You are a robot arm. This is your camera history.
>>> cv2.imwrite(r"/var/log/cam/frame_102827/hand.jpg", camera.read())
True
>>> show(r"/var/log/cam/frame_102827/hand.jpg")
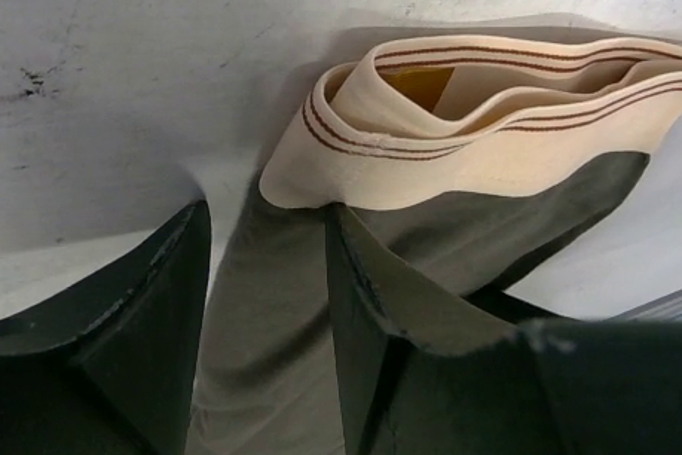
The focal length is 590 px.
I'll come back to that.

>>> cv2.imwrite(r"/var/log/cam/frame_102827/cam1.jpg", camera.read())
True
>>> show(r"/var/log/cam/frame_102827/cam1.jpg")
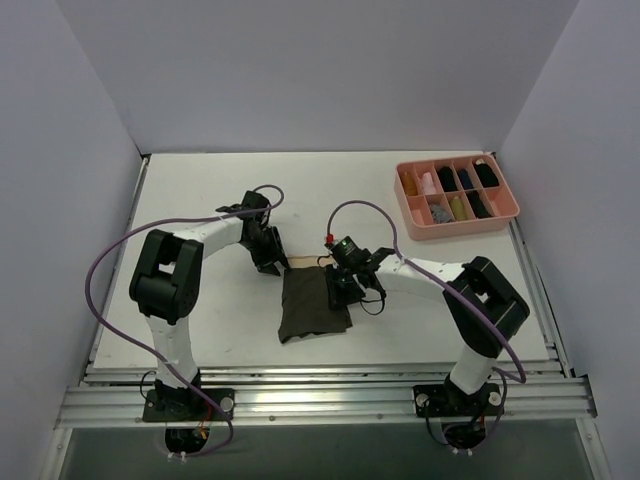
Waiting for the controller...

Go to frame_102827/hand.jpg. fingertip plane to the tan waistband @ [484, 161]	1.0 inches.
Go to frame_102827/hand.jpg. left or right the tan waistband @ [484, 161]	Right.
